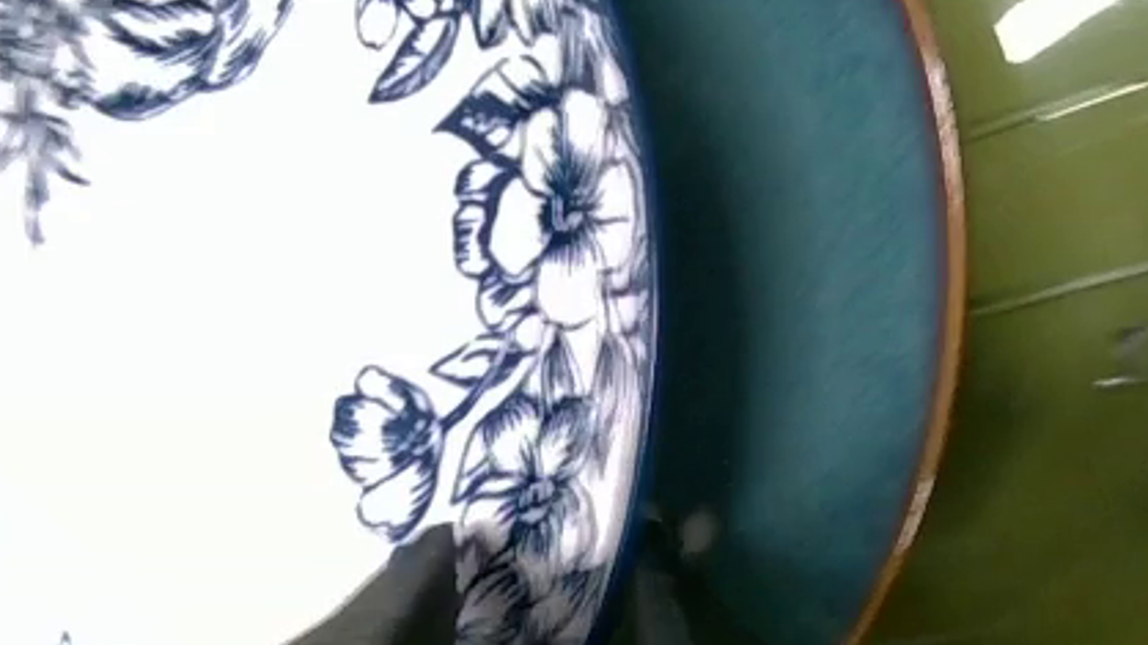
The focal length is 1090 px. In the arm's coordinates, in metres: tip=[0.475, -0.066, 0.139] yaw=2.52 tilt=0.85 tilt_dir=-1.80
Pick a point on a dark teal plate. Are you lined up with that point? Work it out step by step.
Dark teal plate: at (795, 152)
Where the gripper would land if lowered vertically: (541, 546)
Error right in the picture ≈ 0.030 m
Error up in the picture ≈ 0.053 m
Picture right, in the arm's axes = (cos(yaw), sin(yaw)) = (cos(2.52), sin(2.52)) = (-0.813, 0.582)
Picture up, in the arm's axes = (-sin(yaw), cos(yaw)) = (-0.582, -0.813)
Move = error right · picture right + error up · picture up = 0.030 · (-0.813, 0.582) + 0.053 · (-0.582, -0.813) = (-0.055, -0.026) m
New position = tip + move = (0.475, -0.066) + (-0.055, -0.026) = (0.420, -0.092) m
Distance to move = √((-0.055)² + (-0.026)²) = 0.061 m
Lined up (within 0.02 m)? 0.061 ≥ 0.02, so no
